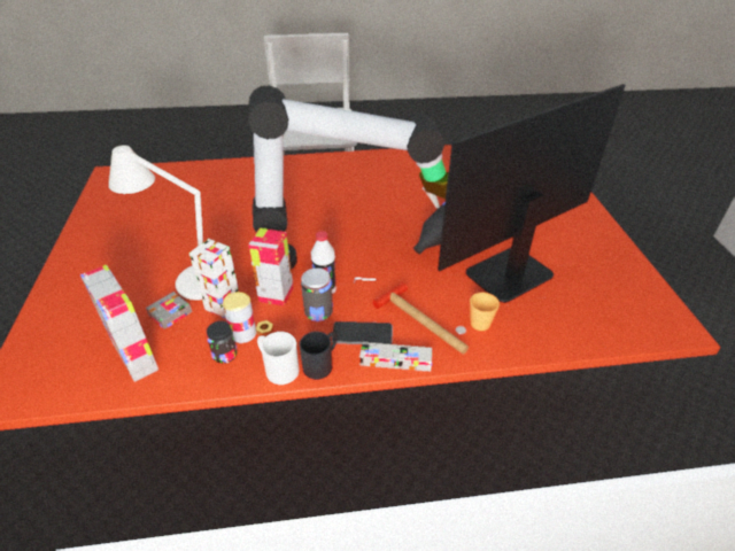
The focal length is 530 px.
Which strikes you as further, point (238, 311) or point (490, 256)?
point (490, 256)

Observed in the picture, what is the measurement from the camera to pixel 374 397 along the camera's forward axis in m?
2.02

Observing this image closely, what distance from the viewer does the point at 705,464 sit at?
1811 mm

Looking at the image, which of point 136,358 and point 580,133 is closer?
point 136,358

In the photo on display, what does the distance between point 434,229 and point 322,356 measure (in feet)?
1.79

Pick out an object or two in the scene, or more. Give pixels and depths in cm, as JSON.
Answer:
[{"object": "can", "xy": [240, 316], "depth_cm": 129.1}, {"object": "mug", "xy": [283, 365], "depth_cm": 121.6}, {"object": "hammer", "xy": [418, 316], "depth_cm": 139.5}]

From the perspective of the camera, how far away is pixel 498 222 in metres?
1.36

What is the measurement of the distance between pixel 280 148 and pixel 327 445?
1.06 m

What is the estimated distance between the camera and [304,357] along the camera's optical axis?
1225 millimetres

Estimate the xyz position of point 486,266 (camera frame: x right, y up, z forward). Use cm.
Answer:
(35.2, 2.6, 156.7)

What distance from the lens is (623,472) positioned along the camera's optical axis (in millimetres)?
1789

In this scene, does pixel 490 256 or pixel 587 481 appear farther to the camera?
pixel 587 481

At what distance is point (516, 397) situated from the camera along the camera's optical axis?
79.46 inches

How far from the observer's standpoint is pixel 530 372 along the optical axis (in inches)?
51.61

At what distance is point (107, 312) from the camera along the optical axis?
1.12m

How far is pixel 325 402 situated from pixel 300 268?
0.66m

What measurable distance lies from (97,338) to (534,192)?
47.07 inches

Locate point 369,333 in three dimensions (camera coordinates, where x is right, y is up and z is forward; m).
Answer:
(0.004, -0.150, 1.368)
